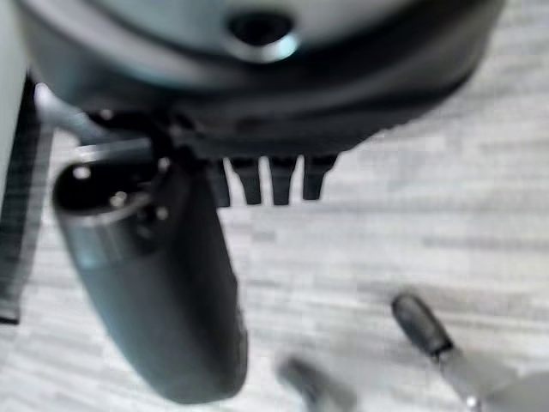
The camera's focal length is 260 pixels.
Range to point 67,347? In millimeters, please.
998 mm
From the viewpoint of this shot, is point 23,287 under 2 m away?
Yes
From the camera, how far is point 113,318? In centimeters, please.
5.7 cm
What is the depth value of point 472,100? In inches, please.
23.6 in
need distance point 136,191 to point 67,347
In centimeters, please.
132.4 cm
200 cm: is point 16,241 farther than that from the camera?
No
